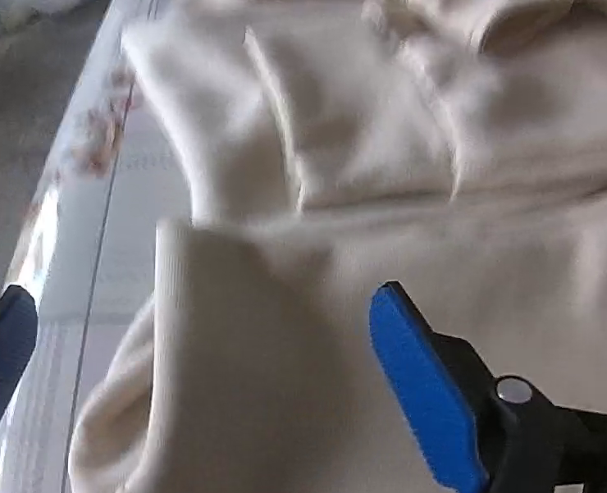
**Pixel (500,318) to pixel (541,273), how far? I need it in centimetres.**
2.3

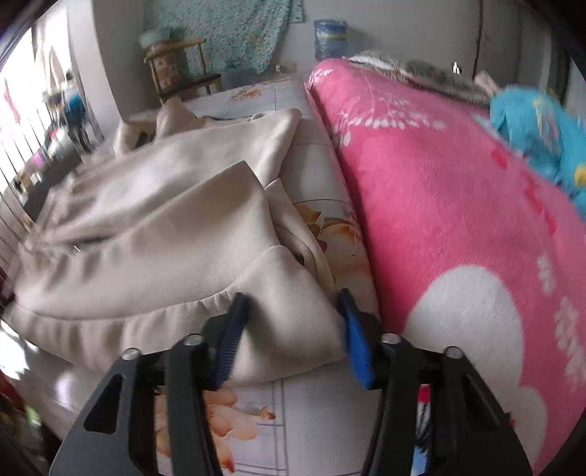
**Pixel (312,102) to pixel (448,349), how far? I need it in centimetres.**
43.5

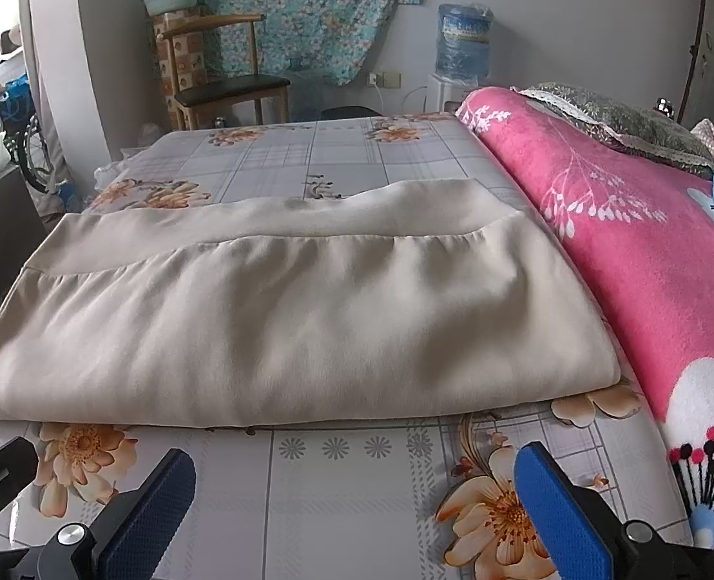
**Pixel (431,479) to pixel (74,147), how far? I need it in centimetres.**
198.8

